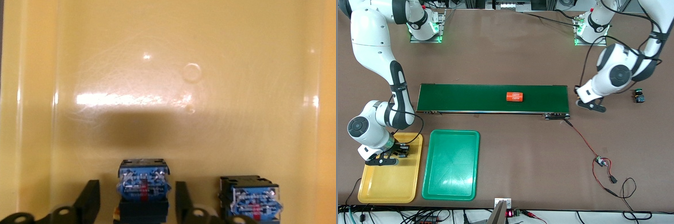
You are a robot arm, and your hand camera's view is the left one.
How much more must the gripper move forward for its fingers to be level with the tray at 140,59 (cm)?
~2.6 centimeters.

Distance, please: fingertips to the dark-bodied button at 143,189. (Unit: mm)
~17 millimeters.

